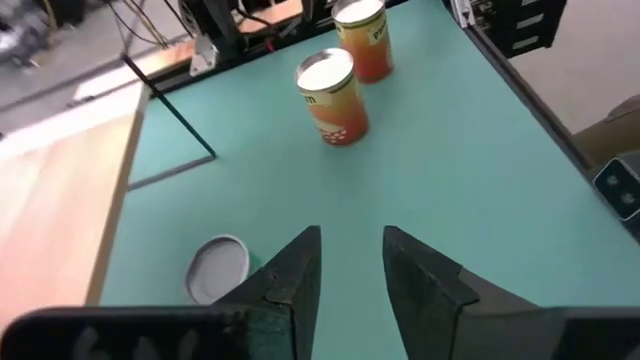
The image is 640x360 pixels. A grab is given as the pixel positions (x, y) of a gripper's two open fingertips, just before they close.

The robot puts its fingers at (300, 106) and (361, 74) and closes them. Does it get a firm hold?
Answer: Yes

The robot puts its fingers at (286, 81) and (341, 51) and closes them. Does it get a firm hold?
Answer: No

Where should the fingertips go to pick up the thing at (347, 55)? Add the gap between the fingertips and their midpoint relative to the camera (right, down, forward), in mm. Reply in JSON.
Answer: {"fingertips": [[295, 103], [366, 76]], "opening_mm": 89, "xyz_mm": [9, -109, 380]}

